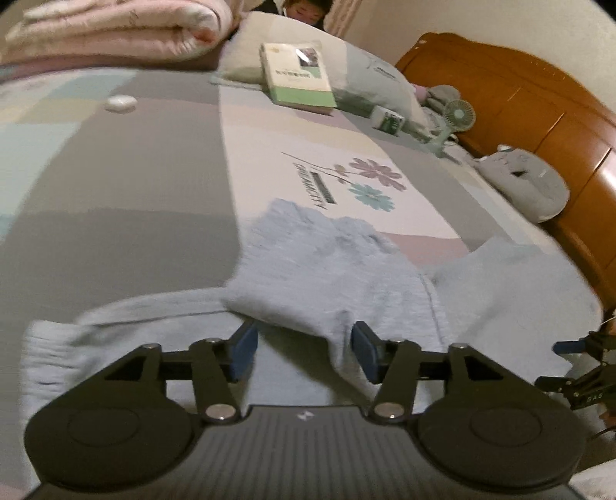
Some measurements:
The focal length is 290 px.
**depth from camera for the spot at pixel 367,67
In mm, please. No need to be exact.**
It's 731 millimetres away.

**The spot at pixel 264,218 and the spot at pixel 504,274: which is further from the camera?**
Farther: the spot at pixel 504,274

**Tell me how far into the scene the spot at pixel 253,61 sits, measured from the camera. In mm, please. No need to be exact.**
Looks like 632 millimetres.

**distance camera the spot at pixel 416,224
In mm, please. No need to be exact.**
Its depth is about 390 millimetres.

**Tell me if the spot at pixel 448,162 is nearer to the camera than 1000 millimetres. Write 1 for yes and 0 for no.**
1

